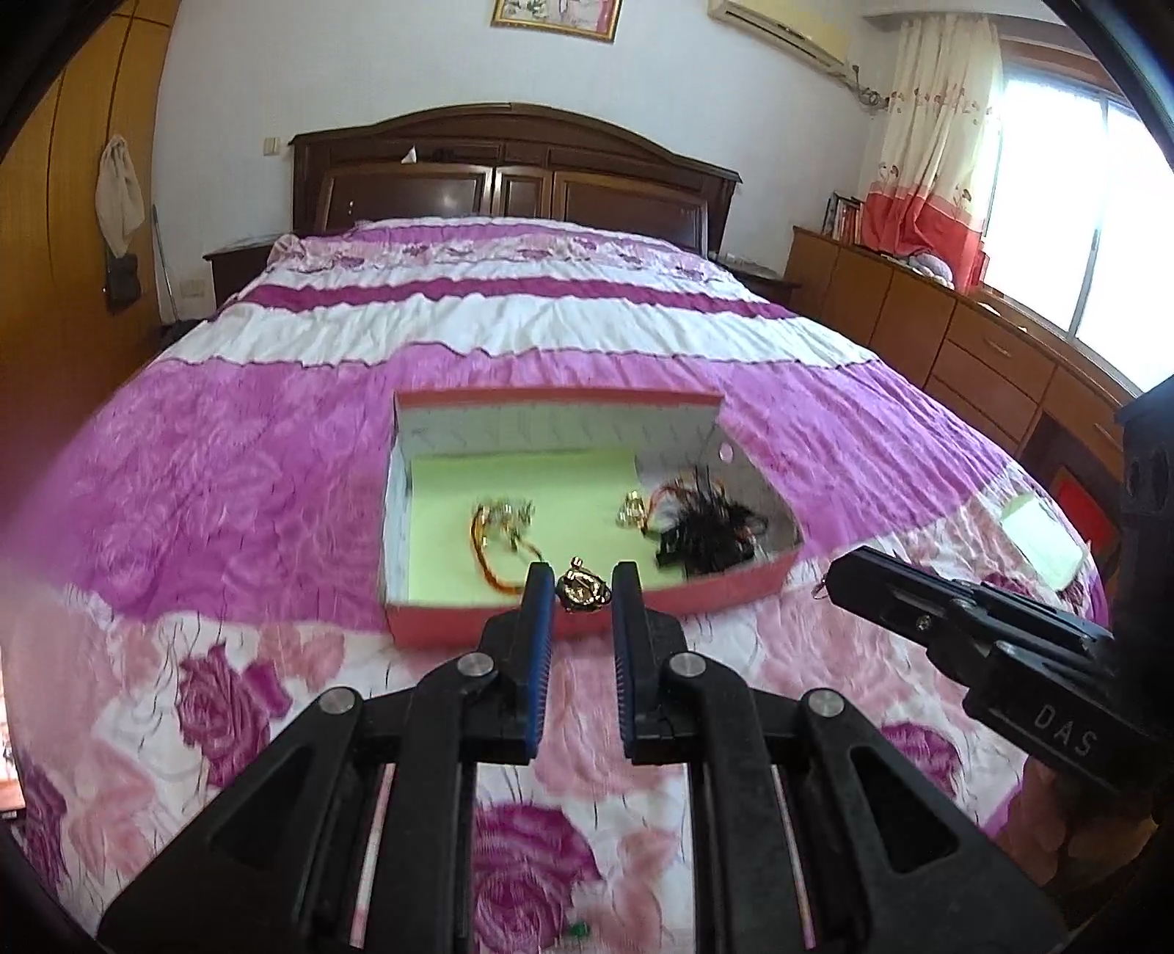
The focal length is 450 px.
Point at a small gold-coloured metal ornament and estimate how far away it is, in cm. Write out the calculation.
Pixel: (580, 591)
Endpoints: (565, 608), (596, 575)
Size in the image = sqrt((596 - 565)^2 + (608 - 575)^2) = 45 px
True size: about 1.3 cm
Distance from the camera = focal length * true size / size in the image = 450 * 1.3 / 45 = 13.0 cm
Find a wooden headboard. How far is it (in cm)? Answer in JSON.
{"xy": [523, 160], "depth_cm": 158.8}
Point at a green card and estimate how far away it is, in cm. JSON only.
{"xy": [577, 492], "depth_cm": 36.9}
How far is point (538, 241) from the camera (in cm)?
128.6
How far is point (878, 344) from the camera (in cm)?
160.7
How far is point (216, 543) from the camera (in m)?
0.248
